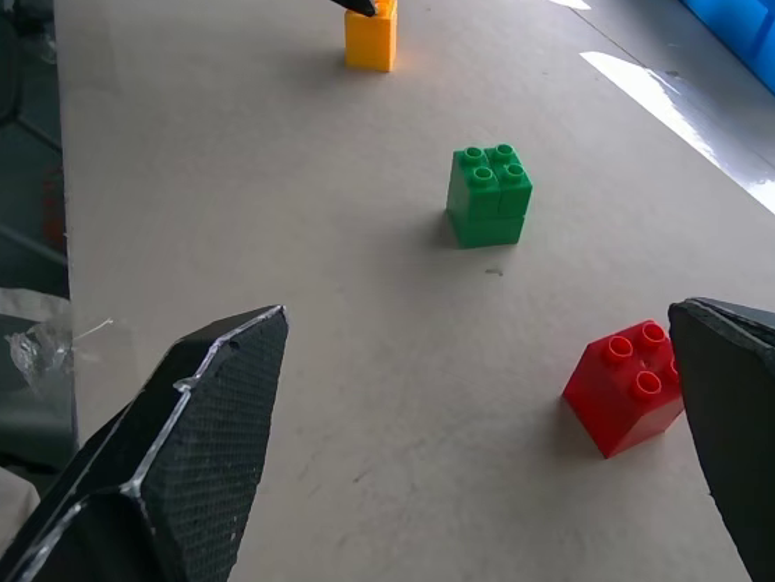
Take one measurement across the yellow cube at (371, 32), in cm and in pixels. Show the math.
Real size ~ 3.2 cm
Endpoints: (346, 32), (396, 32)
Size in pixels = 396 - 346 = 50 px
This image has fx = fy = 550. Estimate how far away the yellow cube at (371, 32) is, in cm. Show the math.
Depth = focal length * real size / size in pixels = 550 * 3.2 / 50 = 35.2 cm
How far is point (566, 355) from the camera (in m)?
0.230
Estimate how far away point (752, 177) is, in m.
0.321
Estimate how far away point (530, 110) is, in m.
0.347
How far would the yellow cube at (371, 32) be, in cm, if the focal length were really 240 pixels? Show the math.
Depth = focal length * real size / size in pixels = 240 * 3.2 / 50 = 15.4 cm
